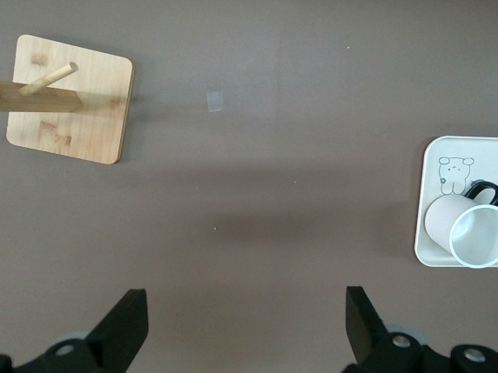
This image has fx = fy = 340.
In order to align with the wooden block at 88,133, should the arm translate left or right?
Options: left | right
left
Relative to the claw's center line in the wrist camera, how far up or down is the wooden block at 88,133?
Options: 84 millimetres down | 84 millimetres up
84 millimetres up
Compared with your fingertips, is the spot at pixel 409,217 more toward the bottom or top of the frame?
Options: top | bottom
top
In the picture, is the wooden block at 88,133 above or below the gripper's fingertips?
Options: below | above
above
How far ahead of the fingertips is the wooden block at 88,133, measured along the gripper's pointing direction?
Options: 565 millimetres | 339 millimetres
339 millimetres
